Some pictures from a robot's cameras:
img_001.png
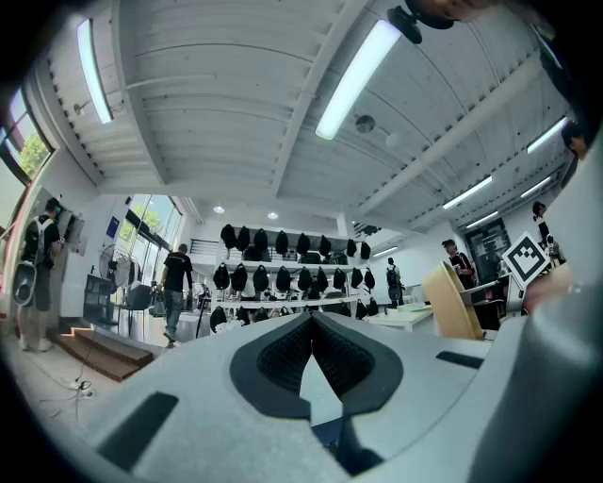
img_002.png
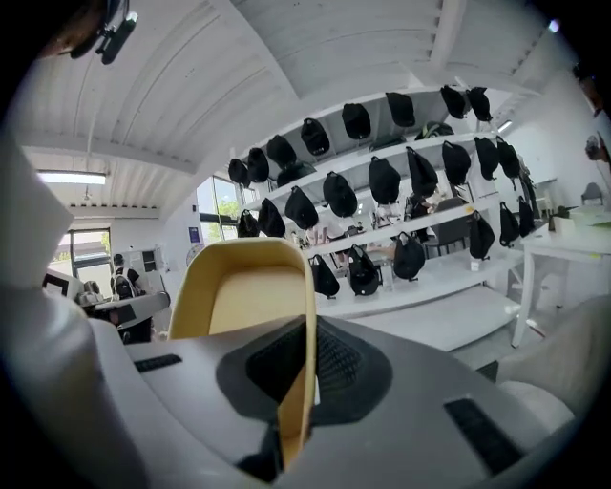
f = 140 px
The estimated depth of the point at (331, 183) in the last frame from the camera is 0.7 m.
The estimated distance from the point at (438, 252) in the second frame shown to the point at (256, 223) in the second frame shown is 1.7 m.
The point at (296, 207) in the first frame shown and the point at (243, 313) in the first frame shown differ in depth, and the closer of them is the point at (243, 313) in the first frame shown.
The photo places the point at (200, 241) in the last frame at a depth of 3.4 m.
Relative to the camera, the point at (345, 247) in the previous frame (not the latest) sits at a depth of 2.2 m.
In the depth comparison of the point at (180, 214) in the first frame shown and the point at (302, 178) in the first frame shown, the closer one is the point at (302, 178) in the first frame shown.
